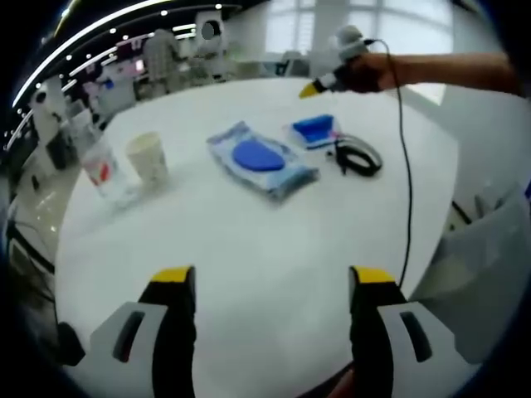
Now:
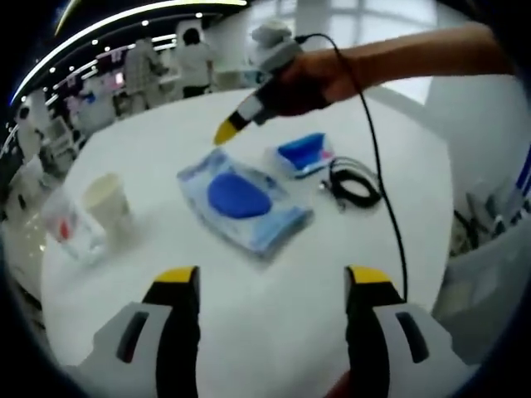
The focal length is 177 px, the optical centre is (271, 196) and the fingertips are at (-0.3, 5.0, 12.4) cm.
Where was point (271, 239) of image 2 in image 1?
[284, 183]
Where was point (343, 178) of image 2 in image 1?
[348, 152]
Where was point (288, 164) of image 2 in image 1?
[300, 137]
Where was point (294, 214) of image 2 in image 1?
[304, 170]
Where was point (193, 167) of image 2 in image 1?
[221, 135]
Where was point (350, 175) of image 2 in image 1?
[354, 151]
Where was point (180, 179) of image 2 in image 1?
[209, 143]
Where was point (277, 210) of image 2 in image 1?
[290, 167]
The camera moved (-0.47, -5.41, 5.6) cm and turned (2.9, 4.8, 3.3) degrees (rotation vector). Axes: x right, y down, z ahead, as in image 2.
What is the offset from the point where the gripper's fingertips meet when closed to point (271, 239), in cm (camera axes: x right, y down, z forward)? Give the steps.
In image 1: (284, 183)
Lens distortion: small
Without the rotation = (284, 183) rotated by (-2.9, -4.8, -3.3) degrees = (269, 192)
Disparity in y = 192 - 239 = -47 px
Pixels from centre = 192 - 196 = -4 px
Depth = (focal length * move down - pixels from centre * move ahead) / disparity = (177 * (-5.41) - (-4) * 5.6) / (-47) = (-957.57 - (-22.4)) / (-47) = -935.17 / (-47) = 19.9 cm
Right of the camera: about 0.1 cm
Down from the camera: about 5.1 cm
From the fingertips = (right, down, depth) - fingertips = (0.1, 5.1, 19.9) - (-0.3, 5.0, 12.4) = (0.4, 0.1, 7.5) cm
If I closed now, would that point be between the fingertips? no
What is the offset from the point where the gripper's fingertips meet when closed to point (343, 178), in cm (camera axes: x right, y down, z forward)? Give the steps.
In image 1: (348, 152)
Lens distortion: too large to triangulate
Depth: about 31.8 cm
Right of the camera: about 14.0 cm
Down from the camera: about -3.3 cm
From the fingertips = (right, down, depth) - fingertips = (14.0, -3.3, 31.8) - (-0.3, 5.0, 12.4) = (14.3, -8.3, 19.4) cm
If I closed now, would that point be between the fingertips? no
